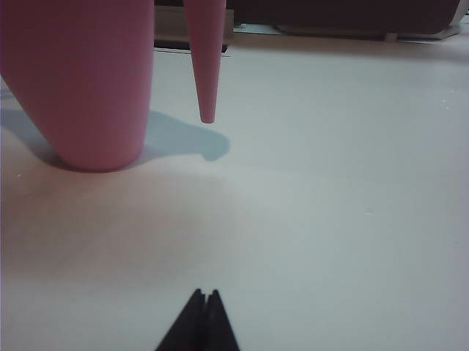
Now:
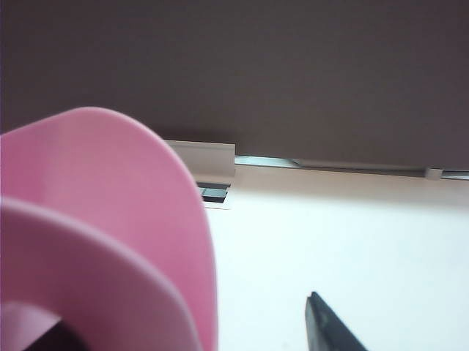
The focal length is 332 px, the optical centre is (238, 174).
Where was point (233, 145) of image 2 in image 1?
[232, 11]
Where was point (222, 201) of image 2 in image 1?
[224, 51]
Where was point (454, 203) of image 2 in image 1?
[398, 55]
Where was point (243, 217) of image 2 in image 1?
[239, 60]
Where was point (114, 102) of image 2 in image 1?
out of view
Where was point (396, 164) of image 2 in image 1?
[361, 29]
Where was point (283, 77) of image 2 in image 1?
out of view
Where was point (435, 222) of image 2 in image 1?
[378, 64]
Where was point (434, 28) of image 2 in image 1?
out of view
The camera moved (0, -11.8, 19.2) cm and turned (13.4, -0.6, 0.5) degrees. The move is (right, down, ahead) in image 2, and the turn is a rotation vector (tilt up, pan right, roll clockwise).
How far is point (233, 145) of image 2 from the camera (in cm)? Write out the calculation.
In image 1: (232, 11)
Lens distortion: small
With the camera's turn undone = (232, 11) rotated by (-13.4, 0.6, -0.5) degrees = (235, 99)
Parallax in y = 99 - 145 = -46 px
Pixels from centre = 99 - 174 = -75 px
Depth = (focal length * move down - pixels from centre * move ahead) / parallax = (332 * (-11.8) - (-75) * 19.2) / (-46) = (-3917.6 - (-1440)) / (-46) = -2477.6 / (-46) = 53.9 cm
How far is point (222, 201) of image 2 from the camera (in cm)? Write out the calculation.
In image 1: (224, 51)
Lens distortion: small
With the camera's turn undone = (224, 51) rotated by (-13.4, 0.6, -0.5) degrees = (227, 134)
Parallax in y = 134 - 201 = -67 px
Pixels from centre = 134 - 174 = -40 px
Depth = (focal length * move down - pixels from centre * move ahead) / parallax = (332 * (-11.8) - (-40) * 19.2) / (-67) = (-3917.6 - (-768)) / (-67) = -3149.6 / (-67) = 47.0 cm
